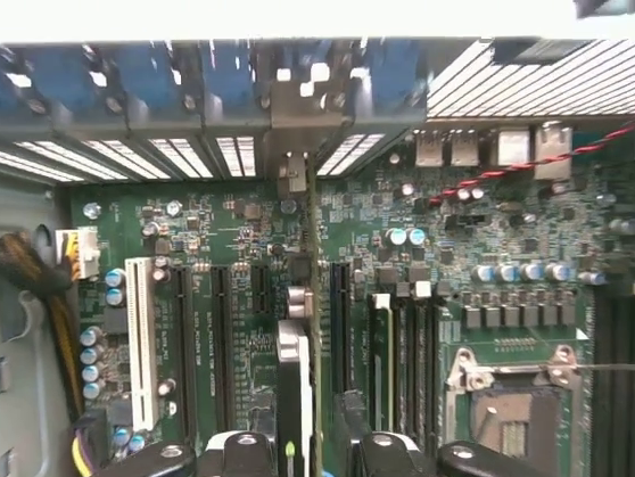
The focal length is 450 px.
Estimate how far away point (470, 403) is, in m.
0.240
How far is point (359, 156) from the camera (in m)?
0.174
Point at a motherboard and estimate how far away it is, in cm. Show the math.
Location: (454, 301)
Edge pixels: (84, 368), (594, 311)
Apparent size = sqrt((594 - 84)**2 + (368 - 311)**2) = 513 px
Real size ~ 27.2 cm
Depth = focal length * real size / apparent size = 450 * 27.2 / 513 = 23.9 cm
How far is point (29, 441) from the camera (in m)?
0.194
